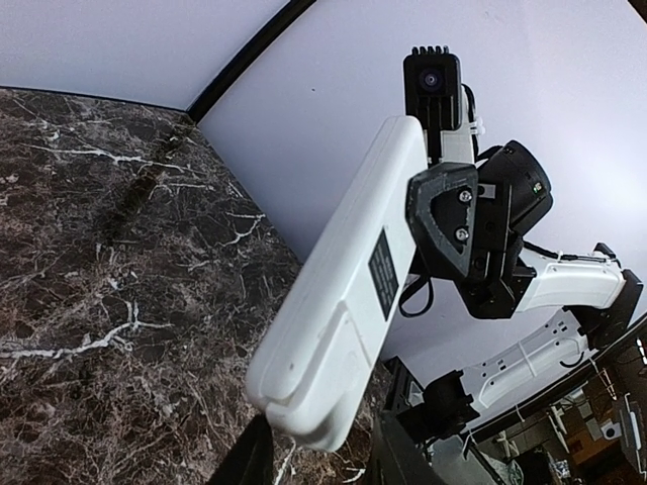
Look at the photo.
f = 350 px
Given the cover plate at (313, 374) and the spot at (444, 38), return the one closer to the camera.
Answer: cover plate at (313, 374)
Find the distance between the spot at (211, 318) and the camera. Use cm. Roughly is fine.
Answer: 39
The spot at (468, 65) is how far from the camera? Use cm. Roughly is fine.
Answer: 57
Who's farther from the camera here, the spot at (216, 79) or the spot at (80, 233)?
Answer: spot at (216, 79)
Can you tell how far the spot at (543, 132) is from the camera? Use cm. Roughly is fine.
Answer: 54
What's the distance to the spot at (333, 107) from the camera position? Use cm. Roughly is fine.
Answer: 67
